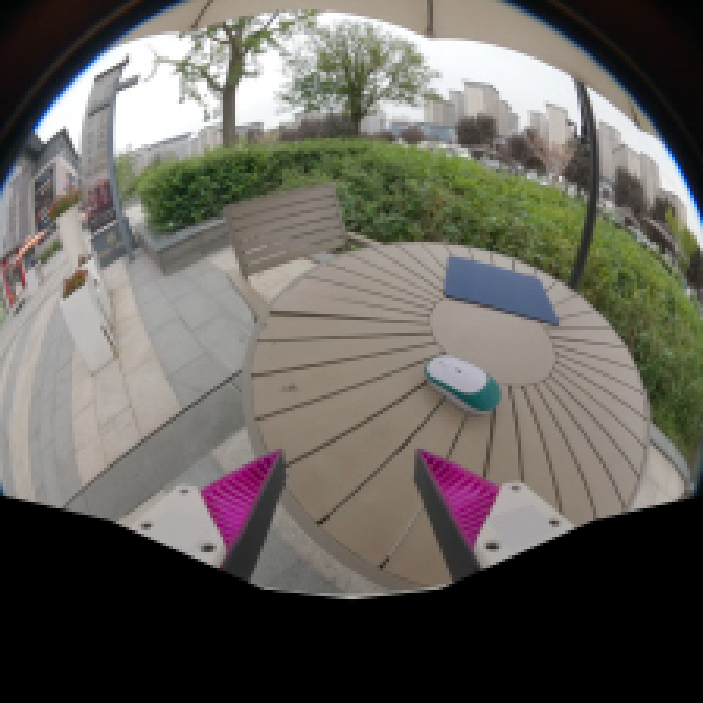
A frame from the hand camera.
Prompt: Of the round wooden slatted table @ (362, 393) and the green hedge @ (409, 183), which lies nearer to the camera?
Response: The round wooden slatted table

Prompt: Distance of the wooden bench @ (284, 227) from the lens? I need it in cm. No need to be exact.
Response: 96cm

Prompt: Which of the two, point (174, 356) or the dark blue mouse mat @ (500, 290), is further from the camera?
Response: Point (174, 356)

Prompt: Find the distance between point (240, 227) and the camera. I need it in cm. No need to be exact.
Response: 87cm

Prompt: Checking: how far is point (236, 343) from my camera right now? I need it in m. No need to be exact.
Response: 1.54m

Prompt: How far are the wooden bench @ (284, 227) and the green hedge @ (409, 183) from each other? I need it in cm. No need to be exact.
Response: 149cm

